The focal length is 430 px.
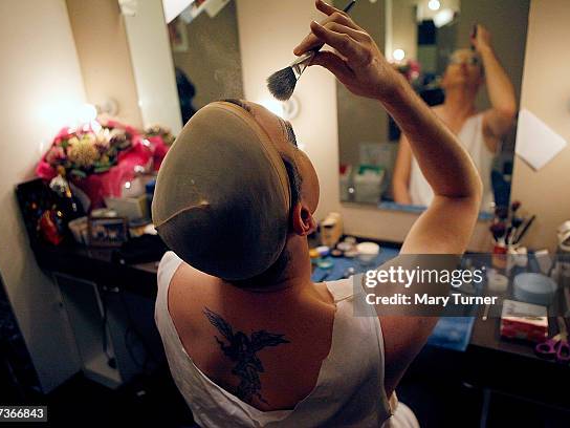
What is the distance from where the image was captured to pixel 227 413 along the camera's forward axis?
0.79 m

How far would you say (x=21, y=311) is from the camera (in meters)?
2.19

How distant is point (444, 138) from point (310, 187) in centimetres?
28

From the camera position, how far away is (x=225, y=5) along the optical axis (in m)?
1.76

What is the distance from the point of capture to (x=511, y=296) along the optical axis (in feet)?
4.72

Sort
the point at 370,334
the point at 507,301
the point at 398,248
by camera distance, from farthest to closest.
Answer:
1. the point at 398,248
2. the point at 507,301
3. the point at 370,334

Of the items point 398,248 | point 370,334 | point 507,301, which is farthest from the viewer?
point 398,248

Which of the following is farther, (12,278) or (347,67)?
(12,278)

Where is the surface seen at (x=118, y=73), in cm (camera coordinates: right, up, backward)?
(-88, 74, -229)

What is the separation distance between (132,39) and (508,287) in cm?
206

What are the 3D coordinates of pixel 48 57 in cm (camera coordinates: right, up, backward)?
(-118, 78, -218)

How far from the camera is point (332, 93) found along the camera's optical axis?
5.98ft

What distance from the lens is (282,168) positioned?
2.06 feet

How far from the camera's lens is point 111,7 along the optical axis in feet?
7.17

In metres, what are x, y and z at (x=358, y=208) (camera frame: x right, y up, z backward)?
(0.34, 0.03, -1.96)

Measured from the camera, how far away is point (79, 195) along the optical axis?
223 cm

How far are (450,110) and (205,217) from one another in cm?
129

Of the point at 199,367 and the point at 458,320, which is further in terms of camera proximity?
the point at 458,320

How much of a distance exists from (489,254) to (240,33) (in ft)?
4.50

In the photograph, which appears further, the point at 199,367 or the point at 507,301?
the point at 507,301

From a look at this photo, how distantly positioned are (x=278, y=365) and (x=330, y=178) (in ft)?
4.38

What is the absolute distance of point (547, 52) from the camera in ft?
4.60

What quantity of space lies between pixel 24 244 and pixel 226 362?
1.83 m
